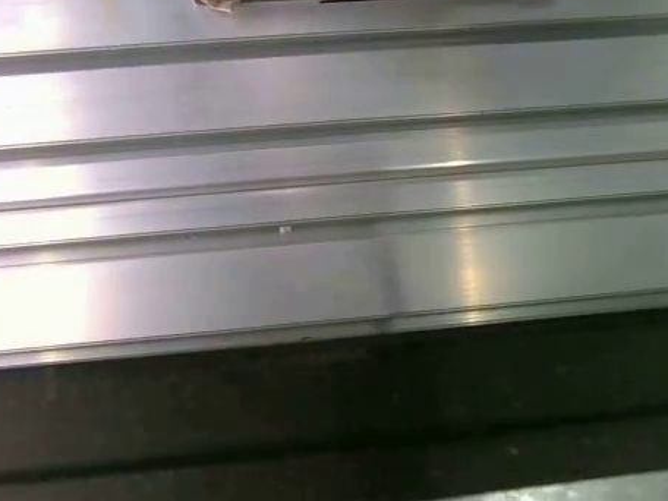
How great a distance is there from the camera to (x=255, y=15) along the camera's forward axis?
242 mm

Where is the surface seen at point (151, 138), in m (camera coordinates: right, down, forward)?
(-0.073, -0.045, 0.231)

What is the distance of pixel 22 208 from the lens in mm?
221

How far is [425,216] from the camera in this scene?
0.240 m

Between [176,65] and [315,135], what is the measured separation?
63 mm

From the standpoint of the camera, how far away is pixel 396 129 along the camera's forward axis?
243 millimetres

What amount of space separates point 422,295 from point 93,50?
166mm

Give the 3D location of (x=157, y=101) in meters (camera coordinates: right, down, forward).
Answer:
(-0.071, -0.060, 0.233)

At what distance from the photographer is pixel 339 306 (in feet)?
0.746

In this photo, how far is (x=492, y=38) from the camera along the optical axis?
253mm

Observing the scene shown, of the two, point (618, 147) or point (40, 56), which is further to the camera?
point (618, 147)

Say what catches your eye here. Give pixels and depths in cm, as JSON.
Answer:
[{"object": "slatted table", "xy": [280, 180], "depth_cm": 23.4}]

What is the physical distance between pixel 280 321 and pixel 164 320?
1.76 inches

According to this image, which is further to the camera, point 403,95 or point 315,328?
point 403,95

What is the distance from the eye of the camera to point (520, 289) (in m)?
0.235

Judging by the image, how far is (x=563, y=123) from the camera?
0.251 meters

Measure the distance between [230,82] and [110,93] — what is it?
0.048m

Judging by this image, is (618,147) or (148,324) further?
(618,147)
